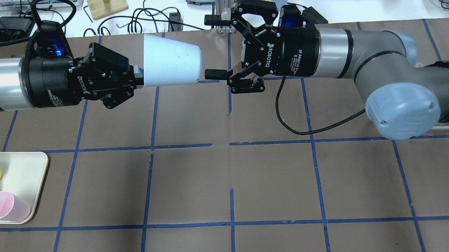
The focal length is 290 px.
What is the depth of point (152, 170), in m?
0.864
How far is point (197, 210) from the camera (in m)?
0.803
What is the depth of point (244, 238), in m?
0.769
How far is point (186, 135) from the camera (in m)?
0.905
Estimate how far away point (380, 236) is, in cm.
75.1
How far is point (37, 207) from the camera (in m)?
0.830
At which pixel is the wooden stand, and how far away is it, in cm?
(98, 9), 126.0 cm
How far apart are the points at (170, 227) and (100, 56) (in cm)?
52.0
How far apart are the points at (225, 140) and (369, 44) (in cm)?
52.4
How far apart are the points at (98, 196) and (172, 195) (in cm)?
21.3
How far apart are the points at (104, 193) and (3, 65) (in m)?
0.505
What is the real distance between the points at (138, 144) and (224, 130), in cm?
27.0
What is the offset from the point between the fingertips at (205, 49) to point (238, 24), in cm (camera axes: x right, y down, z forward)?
5.1, -2.1, -4.1
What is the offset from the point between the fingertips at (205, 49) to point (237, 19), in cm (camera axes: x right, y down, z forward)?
4.9, -2.6, -4.6
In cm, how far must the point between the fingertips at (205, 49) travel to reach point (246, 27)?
7.6
